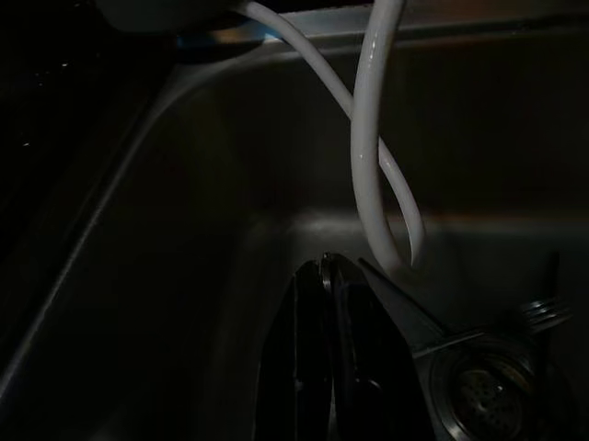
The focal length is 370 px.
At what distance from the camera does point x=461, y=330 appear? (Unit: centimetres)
Roughly 32.6 cm from the viewpoint.
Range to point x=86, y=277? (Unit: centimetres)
Around 19.5 cm.
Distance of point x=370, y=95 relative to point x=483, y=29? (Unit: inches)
About 7.1 in apart.
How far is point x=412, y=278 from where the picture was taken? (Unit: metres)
The depth is 0.110 m.
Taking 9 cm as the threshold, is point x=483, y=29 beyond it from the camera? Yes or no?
yes
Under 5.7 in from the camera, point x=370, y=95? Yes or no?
yes
